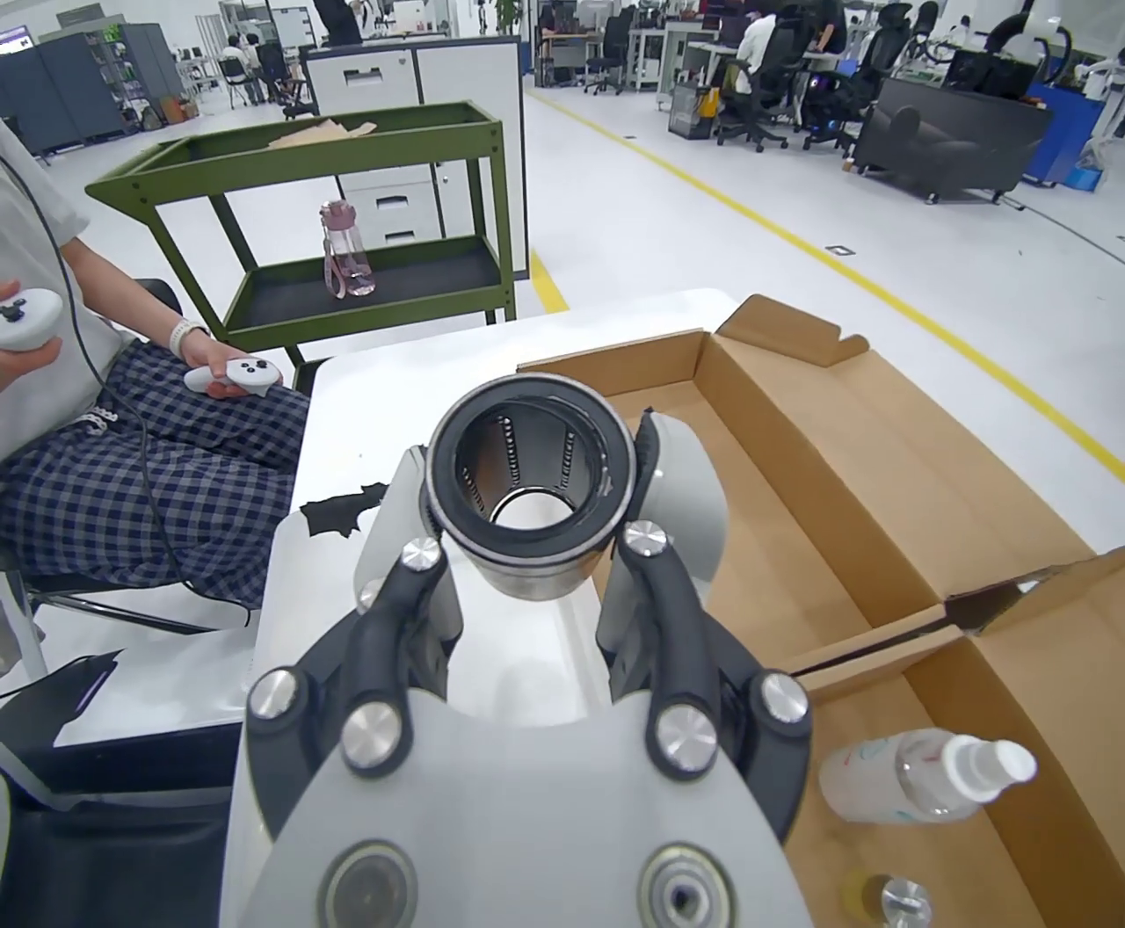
- If a person has spotted the cylindrical bearing at pixel column 525, row 433, is looking leftward in the picture the right advice for finding the green metal cart at pixel column 286, row 308?
Options: no | yes
- yes
- After a horizontal flip of the picture, which one should I tell a viewer is the rightmost, the green metal cart at pixel column 286, row 308 or the cylindrical bearing at pixel column 525, row 433?
Options: the green metal cart | the cylindrical bearing
- the green metal cart
- Were both items moved onto the same ray from the camera without changing their distances, which would be the occluder, the cylindrical bearing at pixel column 525, row 433 or the green metal cart at pixel column 286, row 308?
Options: the green metal cart | the cylindrical bearing
- the cylindrical bearing
